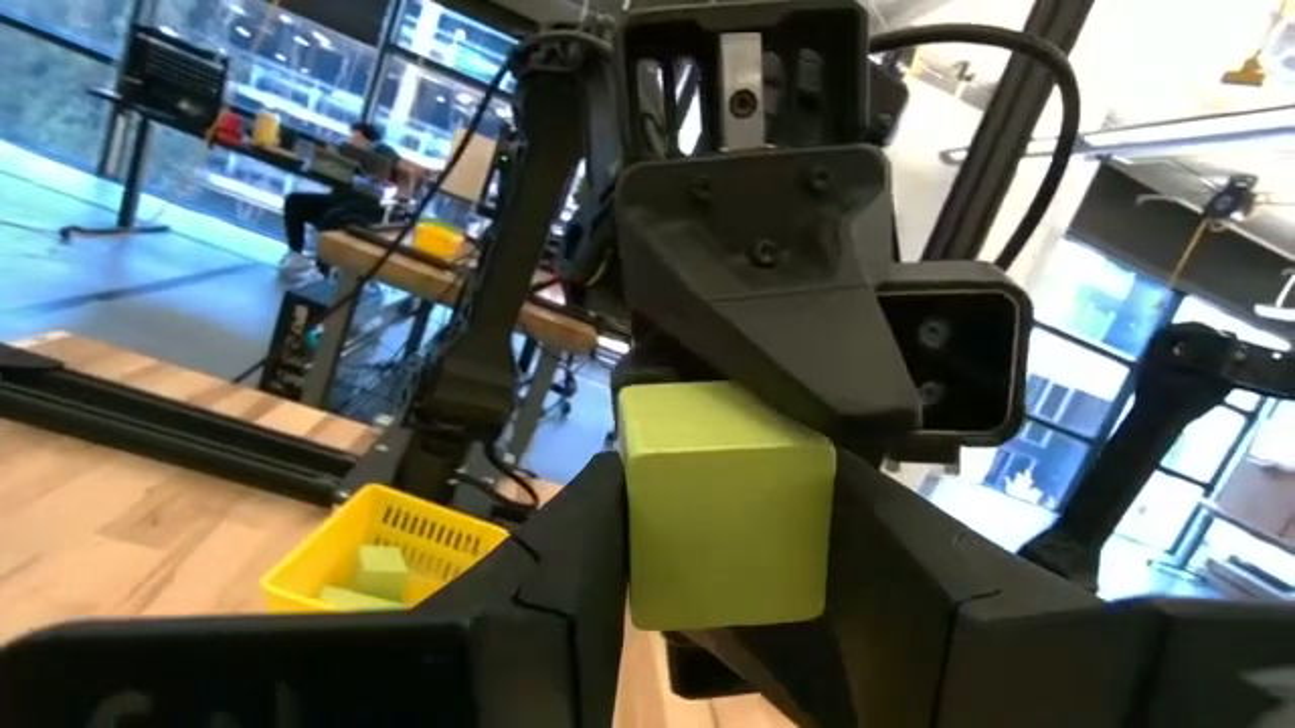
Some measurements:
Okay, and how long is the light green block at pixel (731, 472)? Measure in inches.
1.6
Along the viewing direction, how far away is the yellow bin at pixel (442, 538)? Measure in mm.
501
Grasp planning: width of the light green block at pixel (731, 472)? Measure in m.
0.028
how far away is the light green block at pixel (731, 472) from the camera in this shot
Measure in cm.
9.0
